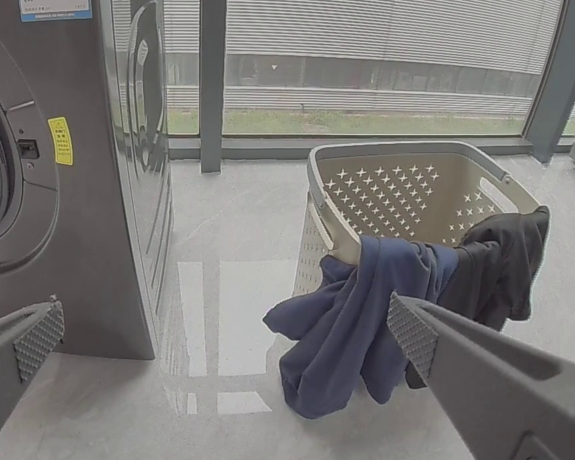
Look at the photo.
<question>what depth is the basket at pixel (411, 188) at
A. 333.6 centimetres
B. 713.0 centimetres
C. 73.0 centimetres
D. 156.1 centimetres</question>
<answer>C</answer>
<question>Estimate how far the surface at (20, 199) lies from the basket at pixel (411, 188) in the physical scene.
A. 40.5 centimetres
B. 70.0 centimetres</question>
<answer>B</answer>
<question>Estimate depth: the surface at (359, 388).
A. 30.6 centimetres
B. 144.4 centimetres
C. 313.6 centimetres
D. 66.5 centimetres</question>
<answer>D</answer>
